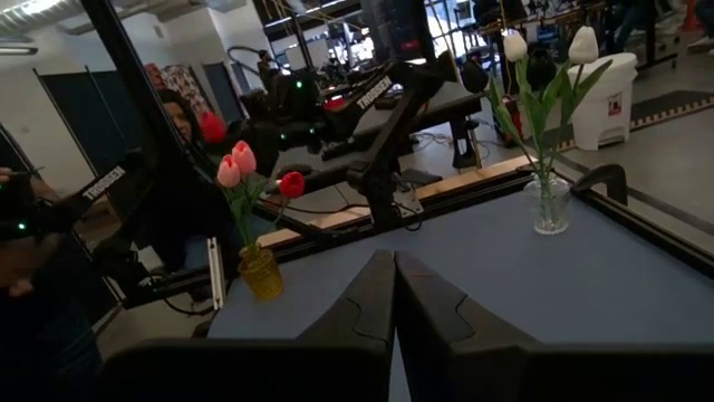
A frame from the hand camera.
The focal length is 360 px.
If the robot picked up the leaf seen at <588, 83>, would it need to carry it left or right to reach the yellow vase seen at <259, 269>? Answer: left
Starting from the leaf seen at <588, 83>, which way in the image do you go to reach the yellow vase seen at <259, 269>: up or down? Answer: down
Robot gripper fingers open to 0.03 m: is the yellow vase seen at <259, 269> too wide to fit between them? Answer: Yes.
